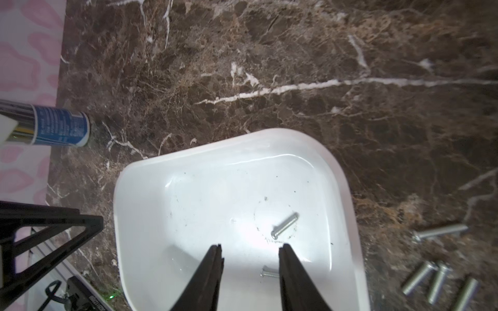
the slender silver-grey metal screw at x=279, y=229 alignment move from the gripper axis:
3.4 cm to the right, 6.3 cm down
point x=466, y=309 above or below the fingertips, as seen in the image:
below
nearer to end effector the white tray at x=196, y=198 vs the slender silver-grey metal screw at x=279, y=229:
slender silver-grey metal screw
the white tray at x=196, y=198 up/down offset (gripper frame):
6.5 cm down
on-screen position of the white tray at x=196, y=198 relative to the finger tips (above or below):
above
